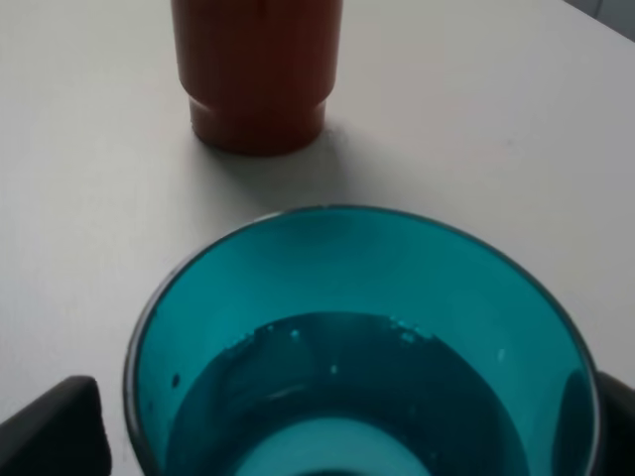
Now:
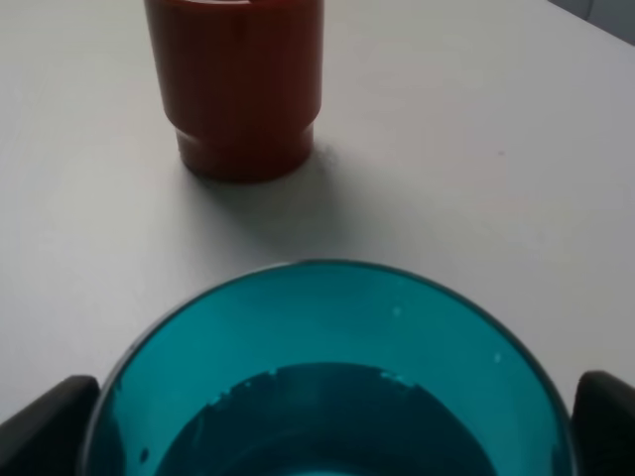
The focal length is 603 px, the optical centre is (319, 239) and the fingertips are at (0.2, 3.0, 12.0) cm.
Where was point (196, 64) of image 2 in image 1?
[216, 32]
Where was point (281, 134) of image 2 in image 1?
[294, 109]
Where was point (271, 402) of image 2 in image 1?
[286, 348]
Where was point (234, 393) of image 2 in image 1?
[258, 334]
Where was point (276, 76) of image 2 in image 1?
[293, 50]
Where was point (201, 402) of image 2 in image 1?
[227, 339]
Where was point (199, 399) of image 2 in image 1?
[225, 336]
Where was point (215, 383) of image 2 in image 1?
[237, 322]
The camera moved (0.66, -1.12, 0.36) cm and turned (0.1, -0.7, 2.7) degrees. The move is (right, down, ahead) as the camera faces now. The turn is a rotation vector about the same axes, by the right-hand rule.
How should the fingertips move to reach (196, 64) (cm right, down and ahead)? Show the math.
Same point in image 1: (216, 32)
Lens distortion: small
With the camera's turn undone = (216, 32) rotated by (-0.1, 0.7, -2.7) degrees = (214, 39)
Disparity in y = 39 - 64 = -25 px
Pixels from centre = 39 - 239 = -200 px
Depth = (focal length * move down - pixels from centre * move ahead) / disparity = (603 * (-1.12) - (-200) * 0.36) / (-25) = (-675.36 - (-72)) / (-25) = -603.36 / (-25) = 24.1 cm
Right of the camera = (x - centre x) * depth / focal length = (196 - 319) * 24.1 / 603 = -4.9 cm
Down from the camera = (y - centre y) * depth / focal length = (64 - 239) * 24.1 / 603 = -7.0 cm
Offset = (right, down, depth) - fingertips = (-4.9, -7.0, 24.1) - (0.2, 3.0, 12.0) = (-5.1, -10.0, 12.1) cm
Would closing now pinch that exact spot? no
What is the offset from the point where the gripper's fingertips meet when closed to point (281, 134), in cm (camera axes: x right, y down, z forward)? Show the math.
Same point in image 1: (294, 109)
Lens distortion: small
With the camera's turn undone = (294, 109) rotated by (-0.1, 0.7, -2.7) degrees = (295, 111)
Disparity in y = 111 - 134 = -23 px
Pixels from centre = 111 - 239 = -128 px
Depth = (focal length * move down - pixels from centre * move ahead) / disparity = (603 * (-1.12) - (-128) * 0.36) / (-23) = (-675.36 - (-46.08)) / (-23) = -629.28 / (-23) = 27.4 cm
Right of the camera = (x - centre x) * depth / focal length = (281 - 319) * 27.4 / 603 = -1.7 cm
Down from the camera = (y - centre y) * depth / focal length = (134 - 239) * 27.4 / 603 = -4.8 cm
Offset = (right, down, depth) - fingertips = (-1.7, -4.8, 27.4) - (0.2, 3.0, 12.0) = (-1.9, -7.8, 15.4) cm
Would closing now pinch that exact spot? no
